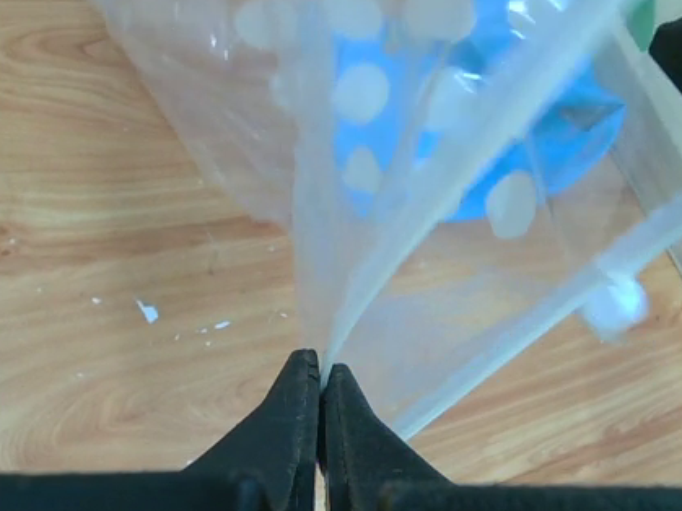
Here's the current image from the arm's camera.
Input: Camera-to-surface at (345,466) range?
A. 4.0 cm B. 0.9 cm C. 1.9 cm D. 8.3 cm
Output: D
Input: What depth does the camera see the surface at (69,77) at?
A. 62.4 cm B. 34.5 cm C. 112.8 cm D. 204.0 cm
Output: B
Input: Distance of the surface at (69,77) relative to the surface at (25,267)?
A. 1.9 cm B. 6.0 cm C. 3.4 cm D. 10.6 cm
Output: D
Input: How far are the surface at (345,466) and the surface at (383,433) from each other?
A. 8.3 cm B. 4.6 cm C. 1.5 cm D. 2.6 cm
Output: C
